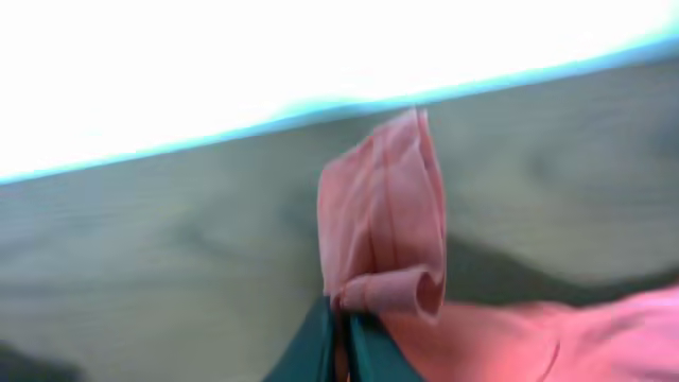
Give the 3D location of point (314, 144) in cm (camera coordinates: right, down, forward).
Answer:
(-2.5, -4.3, 31.7)

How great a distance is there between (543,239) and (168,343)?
28.5 centimetres

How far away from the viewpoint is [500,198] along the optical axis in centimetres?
27.4

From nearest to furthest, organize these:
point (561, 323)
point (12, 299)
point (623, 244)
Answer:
point (561, 323) < point (623, 244) < point (12, 299)

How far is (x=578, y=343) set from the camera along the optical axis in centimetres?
22.0

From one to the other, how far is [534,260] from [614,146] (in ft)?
0.428

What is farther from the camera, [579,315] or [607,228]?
[607,228]

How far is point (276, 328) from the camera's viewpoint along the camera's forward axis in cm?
24.3

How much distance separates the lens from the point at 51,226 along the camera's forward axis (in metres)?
0.303

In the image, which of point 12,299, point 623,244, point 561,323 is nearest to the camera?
point 561,323

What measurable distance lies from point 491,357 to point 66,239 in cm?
35.0

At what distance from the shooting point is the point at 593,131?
295 mm

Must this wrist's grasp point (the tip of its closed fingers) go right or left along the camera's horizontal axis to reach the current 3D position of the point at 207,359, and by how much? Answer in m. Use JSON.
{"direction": "left", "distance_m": 0.093}

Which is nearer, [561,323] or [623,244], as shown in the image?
[561,323]

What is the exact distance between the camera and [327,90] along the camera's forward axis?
308 millimetres

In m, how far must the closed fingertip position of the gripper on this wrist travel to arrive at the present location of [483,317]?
0.174

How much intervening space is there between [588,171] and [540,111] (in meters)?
0.068

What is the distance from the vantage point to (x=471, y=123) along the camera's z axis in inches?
12.26

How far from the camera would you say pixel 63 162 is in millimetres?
327

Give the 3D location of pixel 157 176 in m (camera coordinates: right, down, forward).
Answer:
(-0.171, -0.014, 0.318)

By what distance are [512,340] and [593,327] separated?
2.05 inches

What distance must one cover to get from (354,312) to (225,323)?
0.656ft

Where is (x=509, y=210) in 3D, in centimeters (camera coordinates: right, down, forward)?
(13.1, 1.5, 26.8)

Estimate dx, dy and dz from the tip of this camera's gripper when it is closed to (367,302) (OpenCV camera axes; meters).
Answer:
(0.007, -0.006, -0.011)

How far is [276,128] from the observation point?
329mm

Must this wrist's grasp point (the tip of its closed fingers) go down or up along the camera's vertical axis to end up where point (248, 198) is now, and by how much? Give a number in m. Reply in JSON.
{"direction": "up", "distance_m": 0.027}

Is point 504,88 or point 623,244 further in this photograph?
point 504,88
